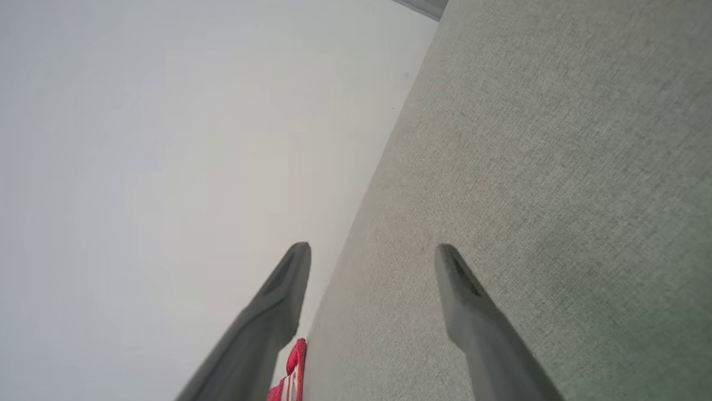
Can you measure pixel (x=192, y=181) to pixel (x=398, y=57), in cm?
47.2 centimeters

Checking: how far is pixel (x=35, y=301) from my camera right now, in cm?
72.3 centimeters

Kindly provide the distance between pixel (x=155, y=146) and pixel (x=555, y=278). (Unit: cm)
67.1 centimeters

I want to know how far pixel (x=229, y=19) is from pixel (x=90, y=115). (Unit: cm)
30.1 centimeters

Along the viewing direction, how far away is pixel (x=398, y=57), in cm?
57.3 centimeters

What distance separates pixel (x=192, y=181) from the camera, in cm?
64.5 centimeters

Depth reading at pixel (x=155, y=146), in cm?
60.0 centimeters

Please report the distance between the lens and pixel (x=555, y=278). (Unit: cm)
13.8 centimeters

